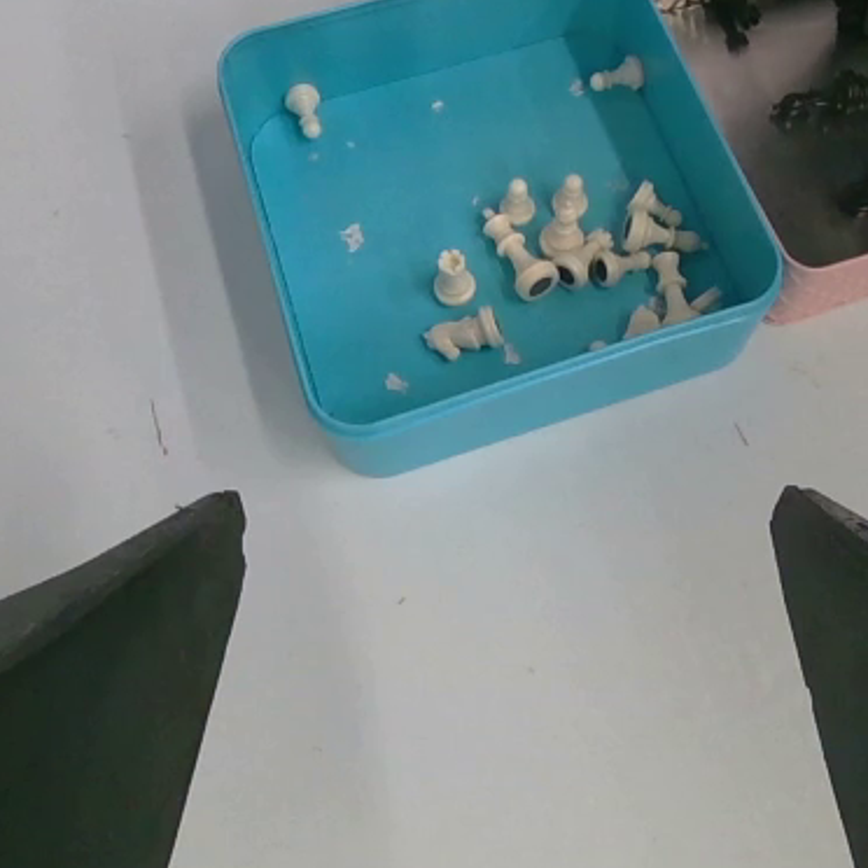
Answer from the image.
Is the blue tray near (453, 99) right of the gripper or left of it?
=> left
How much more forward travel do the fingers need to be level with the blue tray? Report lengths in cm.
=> 29.4
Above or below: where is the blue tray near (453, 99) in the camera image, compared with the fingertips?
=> above
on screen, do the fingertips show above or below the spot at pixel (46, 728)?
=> above
